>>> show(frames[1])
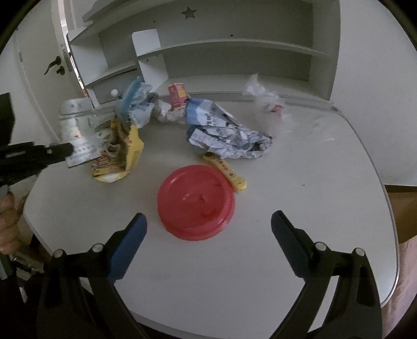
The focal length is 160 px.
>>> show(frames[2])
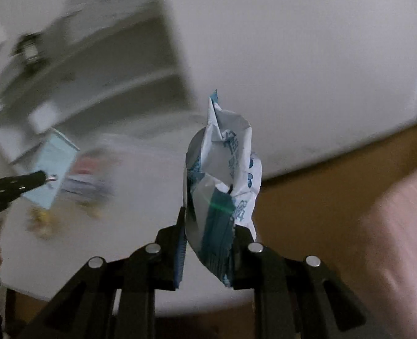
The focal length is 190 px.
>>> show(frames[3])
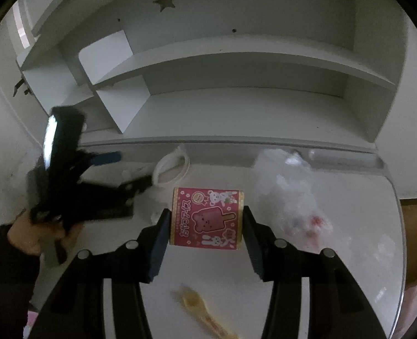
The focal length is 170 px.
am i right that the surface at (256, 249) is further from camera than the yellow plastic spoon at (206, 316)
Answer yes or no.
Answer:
No
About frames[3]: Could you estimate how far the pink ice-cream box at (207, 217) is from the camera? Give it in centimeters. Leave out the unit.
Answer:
10.5
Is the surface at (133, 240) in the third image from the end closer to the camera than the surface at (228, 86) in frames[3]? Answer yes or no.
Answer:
Yes
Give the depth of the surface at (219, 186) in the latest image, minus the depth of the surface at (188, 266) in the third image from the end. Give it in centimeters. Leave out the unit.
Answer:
5.7
